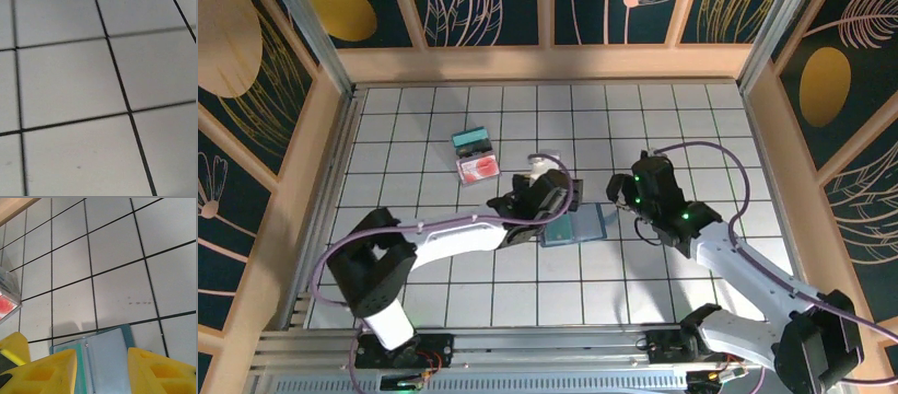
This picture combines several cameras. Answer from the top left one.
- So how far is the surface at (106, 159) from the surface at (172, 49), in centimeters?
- about 14.9 centimeters
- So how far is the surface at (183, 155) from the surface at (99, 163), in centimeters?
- about 7.3 centimeters
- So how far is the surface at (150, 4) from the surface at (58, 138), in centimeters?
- about 21.0 centimeters
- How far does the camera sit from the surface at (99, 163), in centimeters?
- about 21.9 centimeters
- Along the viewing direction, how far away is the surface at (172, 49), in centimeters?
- about 29.2 centimeters
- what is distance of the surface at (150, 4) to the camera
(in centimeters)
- about 33.4 centimeters
